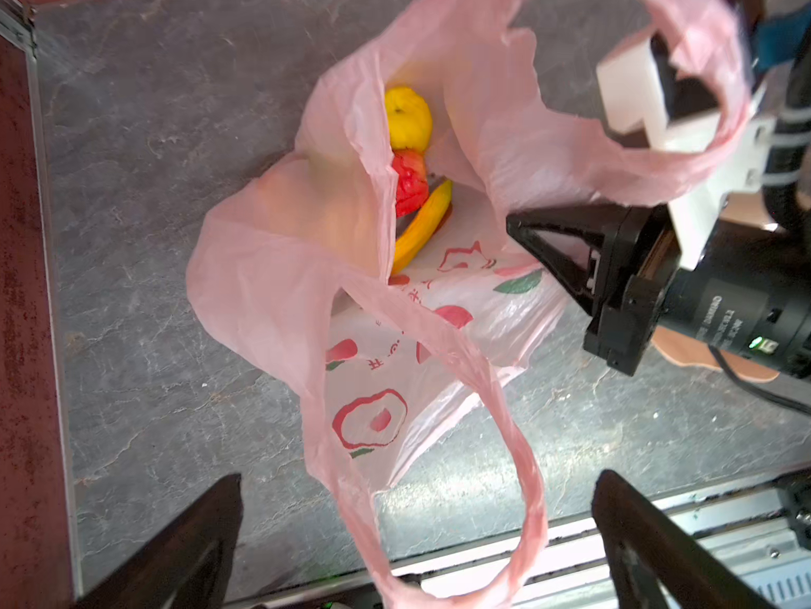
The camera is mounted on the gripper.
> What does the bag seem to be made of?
The bag seems to be made of thin plastic.
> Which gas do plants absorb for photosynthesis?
Carbon dioxide
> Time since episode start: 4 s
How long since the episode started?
4 seconds
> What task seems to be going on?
Handling a bag of toy produce
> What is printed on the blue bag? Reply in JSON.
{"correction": "the bag is pink, not blue", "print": "red fruit-like shapes with green leaves"}
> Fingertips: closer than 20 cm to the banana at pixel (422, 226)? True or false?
false
